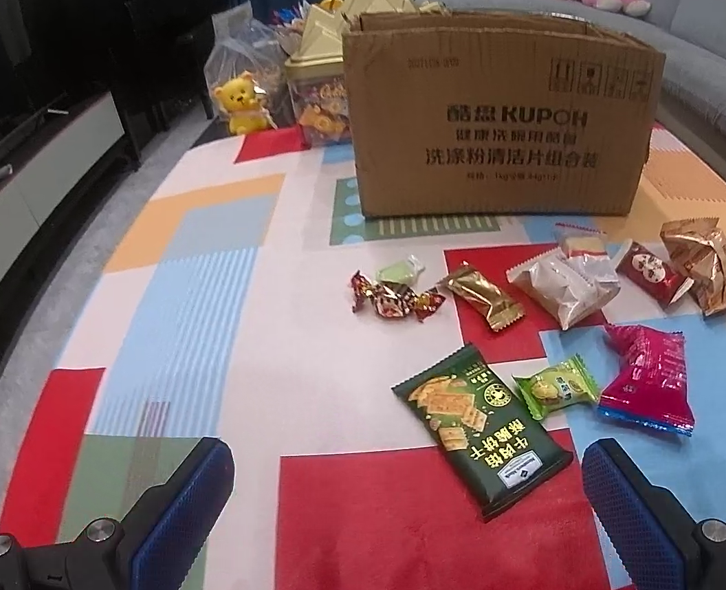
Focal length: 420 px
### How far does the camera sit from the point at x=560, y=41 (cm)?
Roughly 21.7 cm from the viewpoint.

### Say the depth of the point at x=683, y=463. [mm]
Around 161 mm.

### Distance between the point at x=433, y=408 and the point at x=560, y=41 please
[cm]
About 24.1 cm.

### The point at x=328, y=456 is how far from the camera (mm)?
It's roughly 203 mm from the lens.

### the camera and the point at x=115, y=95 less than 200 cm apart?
yes

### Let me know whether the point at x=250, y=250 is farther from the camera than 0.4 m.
no

